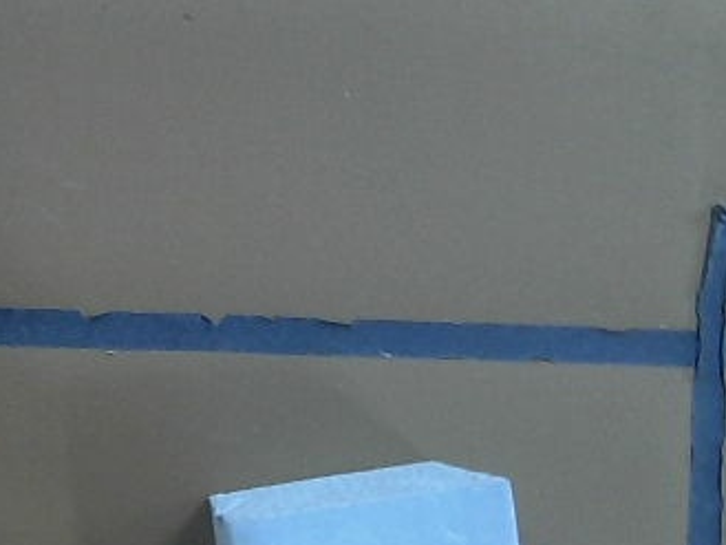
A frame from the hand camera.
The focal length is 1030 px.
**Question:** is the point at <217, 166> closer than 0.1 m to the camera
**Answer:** no

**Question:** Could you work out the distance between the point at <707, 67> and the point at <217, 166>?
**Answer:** 0.133 m

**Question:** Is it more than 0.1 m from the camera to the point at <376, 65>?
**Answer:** yes

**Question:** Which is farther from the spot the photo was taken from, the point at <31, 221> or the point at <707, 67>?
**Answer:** the point at <707, 67>

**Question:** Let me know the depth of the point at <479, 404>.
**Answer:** 0.270 m

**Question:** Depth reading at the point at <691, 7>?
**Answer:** 0.291 m

